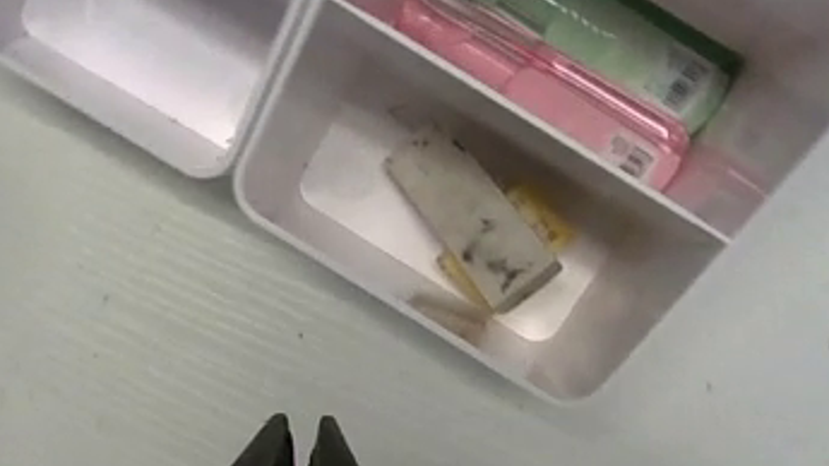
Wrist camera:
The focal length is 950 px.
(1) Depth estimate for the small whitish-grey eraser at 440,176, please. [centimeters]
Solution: Approximately 25.3cm.
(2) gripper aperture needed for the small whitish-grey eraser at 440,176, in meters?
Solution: I'd estimate 0.021m.
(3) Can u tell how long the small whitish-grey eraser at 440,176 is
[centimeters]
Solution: Around 5.4cm, longest side.
